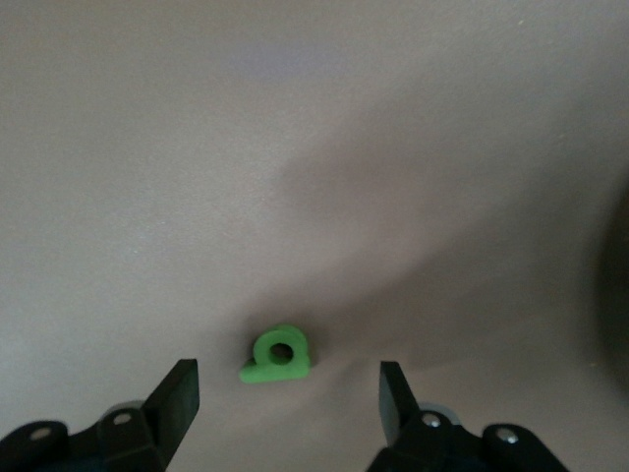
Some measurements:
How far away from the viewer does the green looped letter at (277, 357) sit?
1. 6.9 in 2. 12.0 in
1. 6.9 in
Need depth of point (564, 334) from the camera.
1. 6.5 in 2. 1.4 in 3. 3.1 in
1. 6.5 in
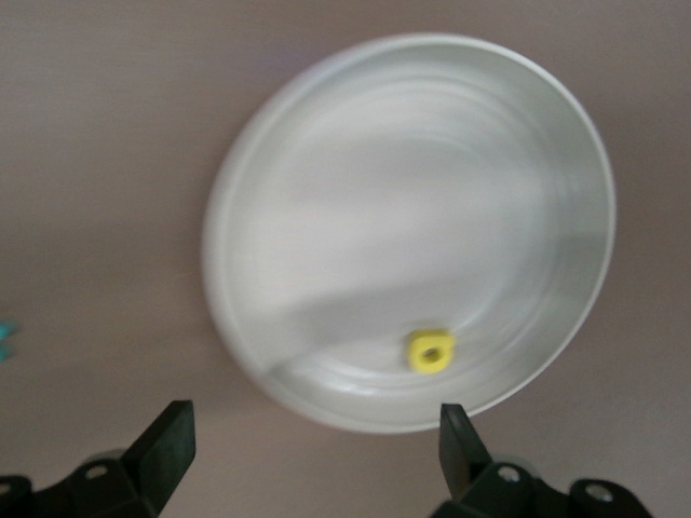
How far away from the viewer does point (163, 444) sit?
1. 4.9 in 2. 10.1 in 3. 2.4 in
1. 4.9 in
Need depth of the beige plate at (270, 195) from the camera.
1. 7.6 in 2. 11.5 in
1. 7.6 in
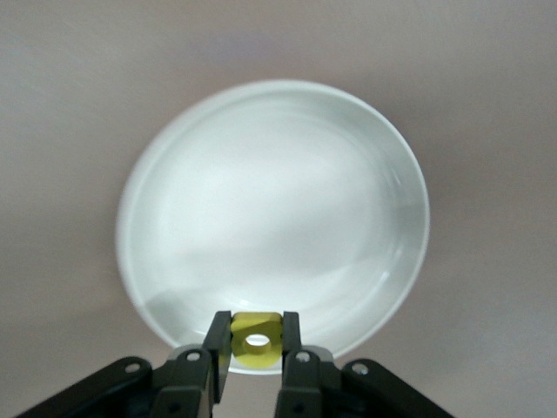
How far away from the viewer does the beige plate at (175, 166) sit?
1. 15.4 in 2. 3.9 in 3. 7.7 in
3. 7.7 in
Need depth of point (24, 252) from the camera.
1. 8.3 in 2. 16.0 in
1. 8.3 in
